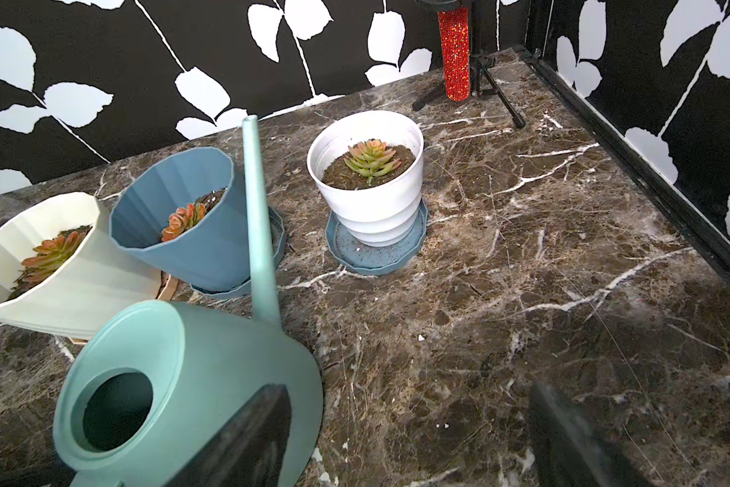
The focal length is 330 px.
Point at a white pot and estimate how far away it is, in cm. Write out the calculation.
Pixel: (374, 213)
Edges: (310, 175), (421, 180)
Size in the image = √((421 − 310)² + (180 − 175)²) = 111 px
Real size ≈ 12.9 cm
Distance from the camera = focal length × real size ÷ size in the image = 330 × 12.9 ÷ 111 = 38.4 cm
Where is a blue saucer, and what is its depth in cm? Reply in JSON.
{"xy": [367, 259], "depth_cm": 41.7}
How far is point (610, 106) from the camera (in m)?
0.557
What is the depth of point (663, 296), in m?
0.341
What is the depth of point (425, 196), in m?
0.469
